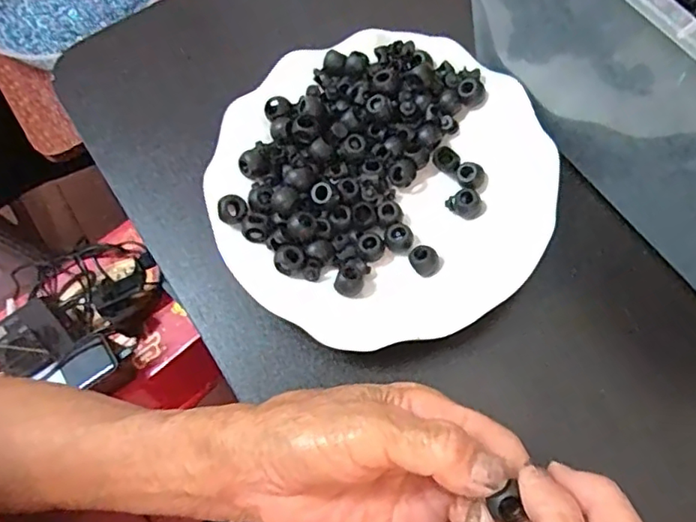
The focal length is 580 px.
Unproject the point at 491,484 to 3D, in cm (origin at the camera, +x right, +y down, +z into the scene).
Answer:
(5.2, 8.1, 20.8)

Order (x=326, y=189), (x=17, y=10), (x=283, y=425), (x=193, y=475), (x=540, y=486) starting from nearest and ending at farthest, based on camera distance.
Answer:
(x=540, y=486)
(x=283, y=425)
(x=193, y=475)
(x=326, y=189)
(x=17, y=10)

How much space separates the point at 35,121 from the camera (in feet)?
2.144

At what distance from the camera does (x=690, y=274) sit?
11.33 inches

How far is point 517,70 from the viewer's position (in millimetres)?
331

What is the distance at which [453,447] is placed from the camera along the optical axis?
21.1 cm

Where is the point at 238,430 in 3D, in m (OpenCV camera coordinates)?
(-0.046, 0.071, 0.247)

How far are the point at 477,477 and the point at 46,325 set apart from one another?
2.067 feet

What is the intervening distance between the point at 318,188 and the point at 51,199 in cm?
89.2

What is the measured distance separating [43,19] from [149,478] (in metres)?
0.625

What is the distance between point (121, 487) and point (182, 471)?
0.040m

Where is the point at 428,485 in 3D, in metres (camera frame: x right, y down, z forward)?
(0.035, 0.097, 0.248)

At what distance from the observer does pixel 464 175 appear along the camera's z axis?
12.50 inches

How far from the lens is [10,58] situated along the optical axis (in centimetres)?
66.5

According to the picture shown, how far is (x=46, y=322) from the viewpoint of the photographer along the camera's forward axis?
698 millimetres

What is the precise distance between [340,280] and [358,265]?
17mm

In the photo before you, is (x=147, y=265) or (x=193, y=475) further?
(x=147, y=265)

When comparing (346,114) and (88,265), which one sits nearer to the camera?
(346,114)

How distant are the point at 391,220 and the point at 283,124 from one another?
8.2cm

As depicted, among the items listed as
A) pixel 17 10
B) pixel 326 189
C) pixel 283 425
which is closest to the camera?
pixel 283 425

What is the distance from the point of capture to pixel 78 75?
393mm

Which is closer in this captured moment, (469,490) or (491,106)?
(469,490)

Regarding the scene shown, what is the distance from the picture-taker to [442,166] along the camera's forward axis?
32.3cm
